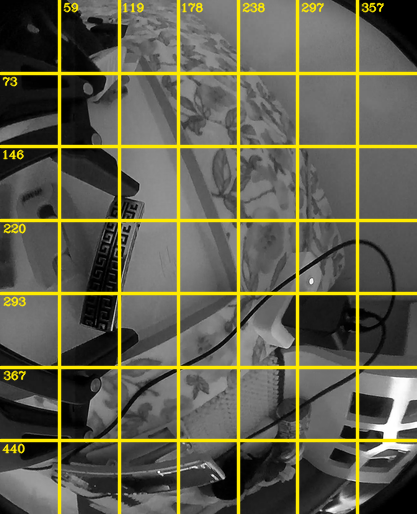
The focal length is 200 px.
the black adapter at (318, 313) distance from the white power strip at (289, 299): 4cm
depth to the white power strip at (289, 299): 20cm
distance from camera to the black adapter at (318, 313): 16cm
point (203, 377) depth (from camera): 17cm
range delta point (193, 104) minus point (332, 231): -15cm
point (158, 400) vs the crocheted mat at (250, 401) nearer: Point (158, 400)
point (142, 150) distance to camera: 16cm
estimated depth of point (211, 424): 18cm
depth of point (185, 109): 19cm
